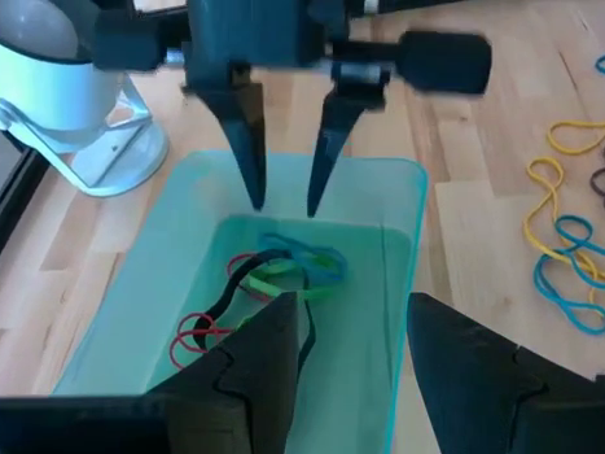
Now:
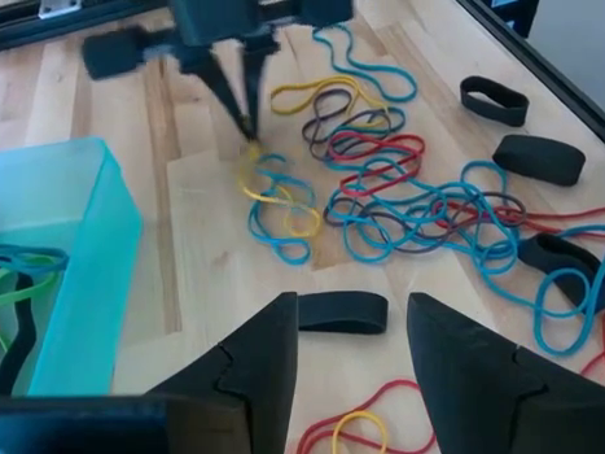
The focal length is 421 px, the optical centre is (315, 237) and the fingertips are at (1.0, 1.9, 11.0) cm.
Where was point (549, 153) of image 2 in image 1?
out of view
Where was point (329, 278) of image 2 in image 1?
out of view
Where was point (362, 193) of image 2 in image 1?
out of view
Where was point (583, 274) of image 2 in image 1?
out of view
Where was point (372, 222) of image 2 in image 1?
out of view
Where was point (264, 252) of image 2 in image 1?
[551, 310]
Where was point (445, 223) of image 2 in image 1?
out of view
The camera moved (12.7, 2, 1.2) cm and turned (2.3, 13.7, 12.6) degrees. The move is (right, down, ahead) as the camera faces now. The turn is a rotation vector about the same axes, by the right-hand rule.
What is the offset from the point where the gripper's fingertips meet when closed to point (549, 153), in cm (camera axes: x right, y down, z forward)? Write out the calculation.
Same point in image 1: out of view, so can't triangulate
Estimated depth ≈ 27.6 cm
Right of the camera ≈ 15.5 cm
Down from the camera ≈ -5.5 cm
From the fingertips = (right, down, depth) − fingertips = (15.5, -5.5, 27.6) − (1.0, 1.9, 11.0) = (14.5, -7.4, 16.6) cm
Between the fingers? no
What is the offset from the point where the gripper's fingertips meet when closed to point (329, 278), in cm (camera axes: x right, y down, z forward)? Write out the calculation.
Same point in image 1: out of view, so can't triangulate
Estimated depth ≈ 26.7 cm
Right of the camera = (x − centre x) × depth / focal length = (329 − 315) × 26.7 / 421 = 0.9 cm
Down from the camera = (y − centre y) × depth / focal length = (278 − 237) × 26.7 / 421 = 2.6 cm
From the fingertips = (right, down, depth) − fingertips = (0.9, 2.6, 26.7) − (1.0, 1.9, 11.0) = (-0.1, 0.7, 15.7) cm
Between the fingers? no
